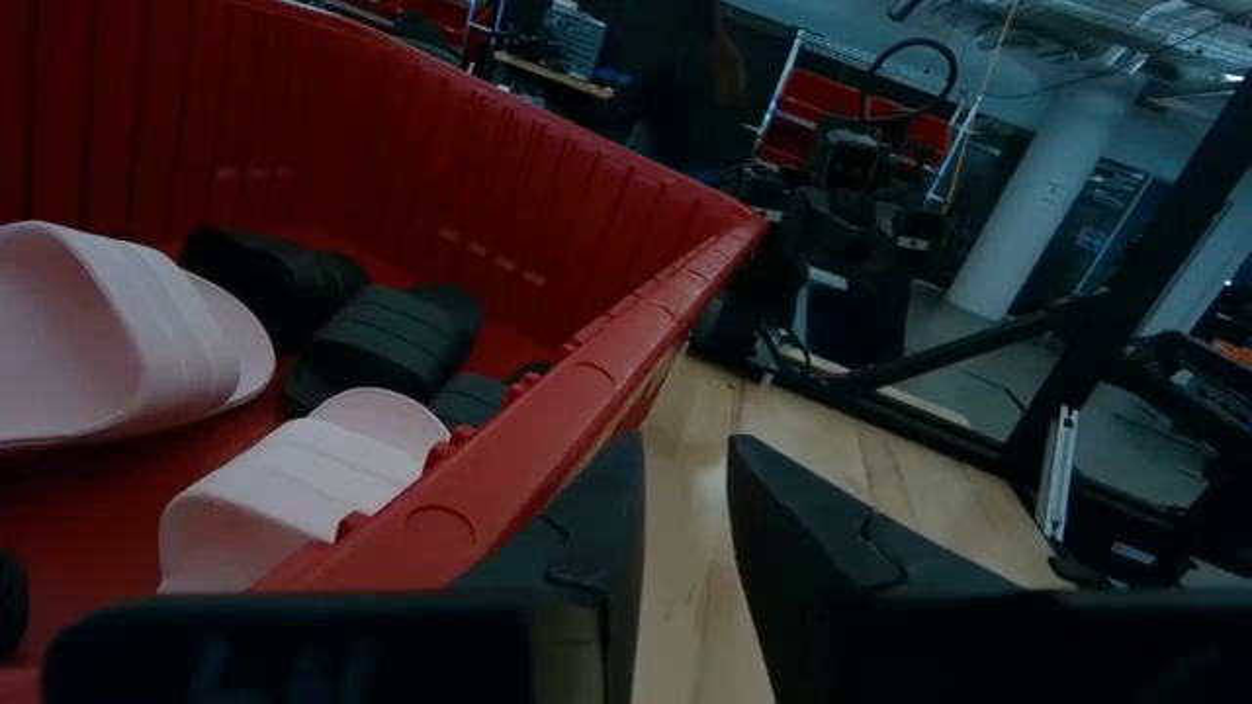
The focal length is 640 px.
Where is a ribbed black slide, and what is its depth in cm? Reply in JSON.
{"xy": [394, 343], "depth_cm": 38.8}
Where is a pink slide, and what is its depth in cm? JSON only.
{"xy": [137, 354], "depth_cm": 27.8}
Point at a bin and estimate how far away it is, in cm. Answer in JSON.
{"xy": [241, 114], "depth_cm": 49.2}
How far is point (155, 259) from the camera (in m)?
0.304
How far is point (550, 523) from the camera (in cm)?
7.2
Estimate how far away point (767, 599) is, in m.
0.086
